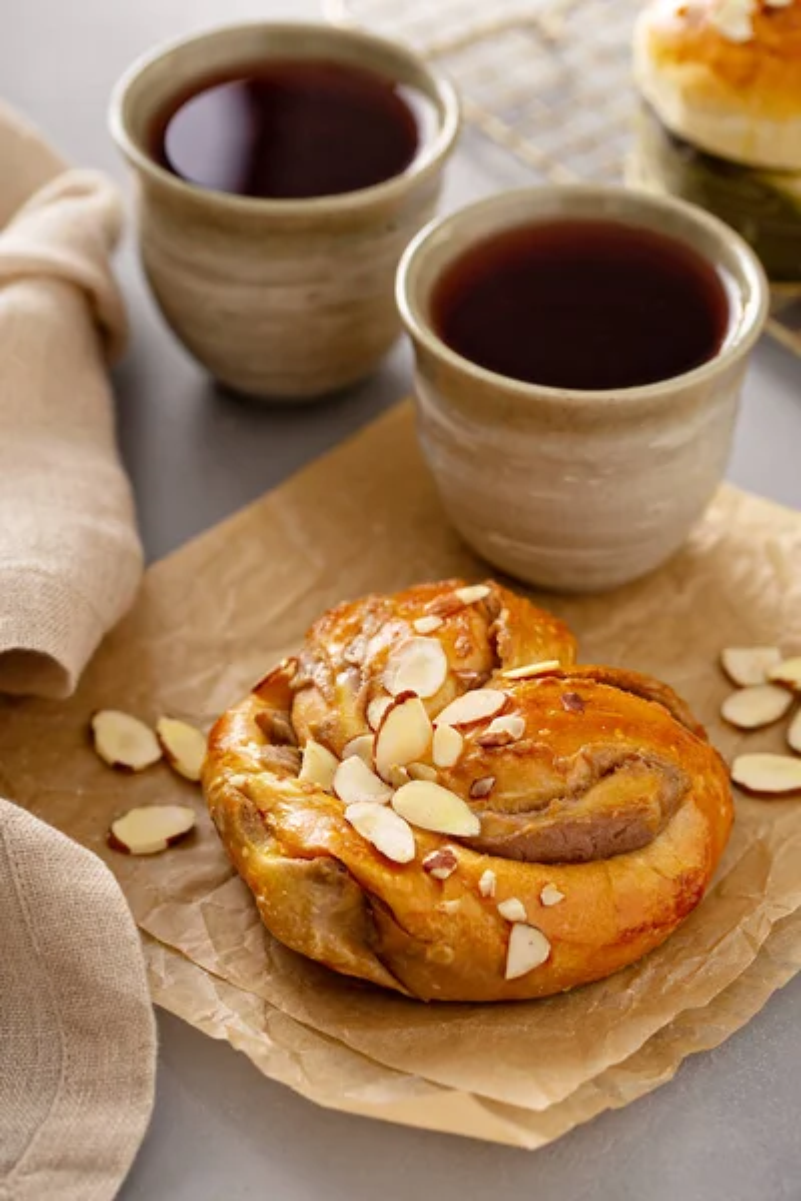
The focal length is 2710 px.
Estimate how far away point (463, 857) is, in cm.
55.4
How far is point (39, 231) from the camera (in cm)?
70.4
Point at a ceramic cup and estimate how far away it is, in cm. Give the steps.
Position in the image: (577, 443)
Edges: (565, 587), (589, 187)
Apparent span = sqrt((589 - 565)^2 + (587 - 187)^2) = 401 px
Actual span: about 9.4 cm
Distance from the camera = focal length * actual span / apparent span = 2710 * 9.4 / 401 = 63.5 cm
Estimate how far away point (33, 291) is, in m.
0.69
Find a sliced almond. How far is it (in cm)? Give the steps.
Position in the image: (435, 809)
Edges: (395, 793), (479, 827)
Apparent span = sqrt((479 - 395)^2 + (827 - 793)^2) = 91 px
Actual span: about 1.9 cm
Distance from the camera = focal length * actual span / apparent span = 2710 * 1.9 / 91 = 56.6 cm
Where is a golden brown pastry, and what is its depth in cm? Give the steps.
Position in the image: (465, 797)
Edges: (209, 757), (725, 841)
Apparent span = sqrt((725 - 209)^2 + (841 - 757)^2) = 523 px
Actual span: about 10.9 cm
Distance from the camera = focal length * actual span / apparent span = 2710 * 10.9 / 523 = 56.5 cm
